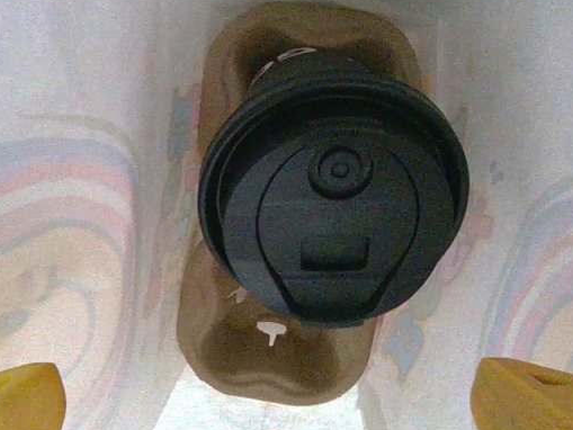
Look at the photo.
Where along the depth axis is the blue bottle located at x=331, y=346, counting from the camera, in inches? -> no blue bottle in this image
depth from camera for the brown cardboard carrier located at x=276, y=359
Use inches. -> approximately 10.6 inches
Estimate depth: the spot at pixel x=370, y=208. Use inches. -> approximately 5.3 inches
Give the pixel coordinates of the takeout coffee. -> x=332, y=196
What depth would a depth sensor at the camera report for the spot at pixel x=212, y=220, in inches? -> approximately 5.6 inches
